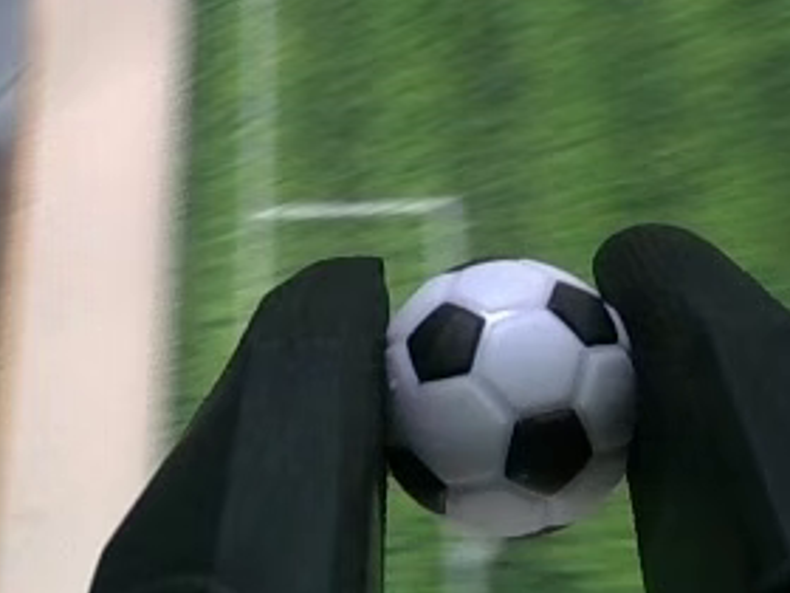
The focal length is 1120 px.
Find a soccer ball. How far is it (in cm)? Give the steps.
Pixel: (509, 393)
Edges: (510, 261), (510, 537)
Size in pixels = 537 - 261 = 276 px
Physical size ≈ 2.2 cm
Distance = focal length · physical size / size in pixels = 1120 · 2.2 / 276 = 8.9 cm
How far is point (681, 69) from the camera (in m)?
0.192
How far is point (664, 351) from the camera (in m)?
0.080
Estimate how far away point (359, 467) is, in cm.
6.8
